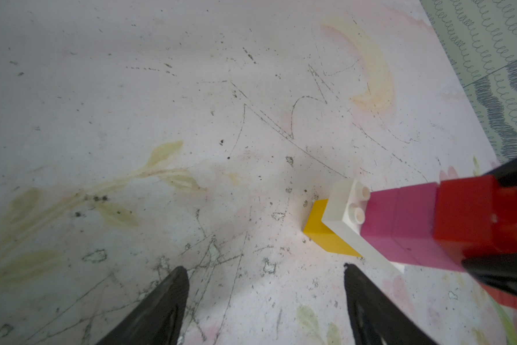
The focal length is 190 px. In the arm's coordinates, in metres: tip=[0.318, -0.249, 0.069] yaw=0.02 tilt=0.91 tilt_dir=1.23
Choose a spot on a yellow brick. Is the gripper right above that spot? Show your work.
Yellow brick: at (316, 231)
Going straight down, the gripper lands at: (235, 266)
Gap right in the image ≈ 0.060 m
Gap up in the image ≈ 0.024 m
Image right, in the arm's axes = (cos(yaw), sin(yaw)) = (cos(0.02), sin(0.02)) = (1.000, 0.020)
Image up, in the arm's axes = (-sin(yaw), cos(yaw)) = (-0.020, 1.000)
Move = gap right × image right + gap up × image up = 0.060 × (1.000, 0.020) + 0.024 × (-0.020, 1.000) = (0.060, 0.025) m
Target = tip + move = (0.318, -0.249) + (0.060, 0.025) = (0.378, -0.224) m
Distance to move = √(0.060² + 0.025²) = 0.065 m
Lined up (within 0.02 m)? 0.065 ≥ 0.02, so no
